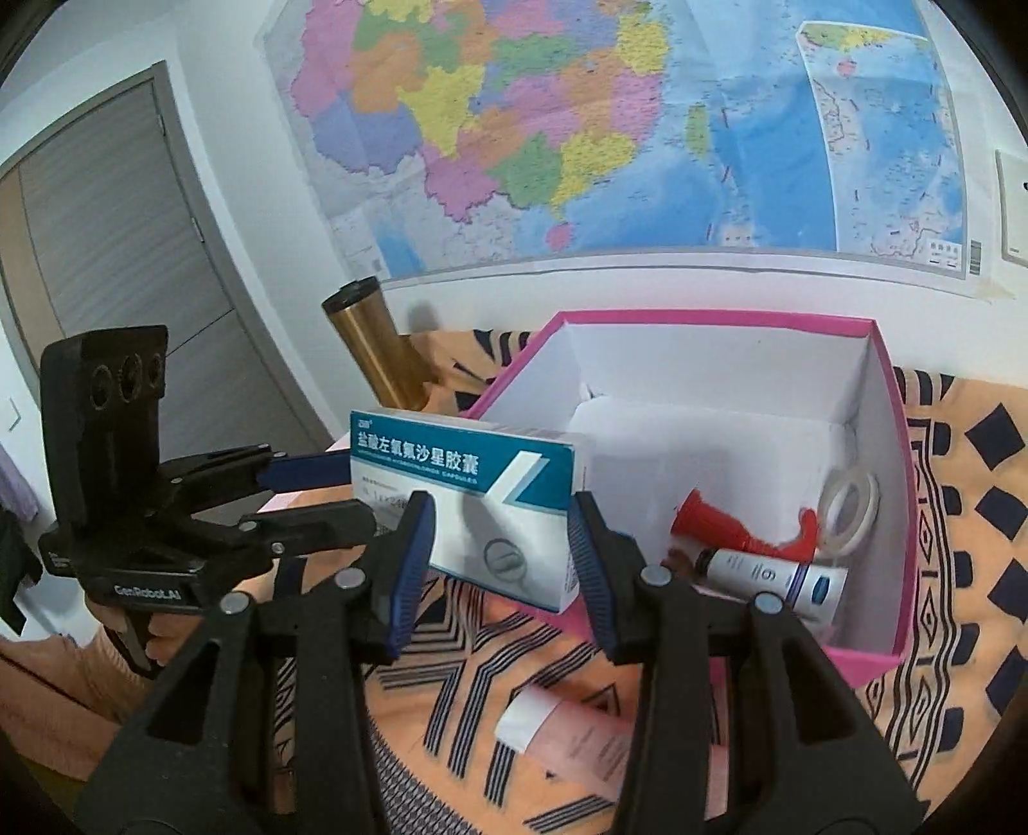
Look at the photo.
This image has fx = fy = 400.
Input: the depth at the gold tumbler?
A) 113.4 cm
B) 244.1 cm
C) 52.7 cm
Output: C)
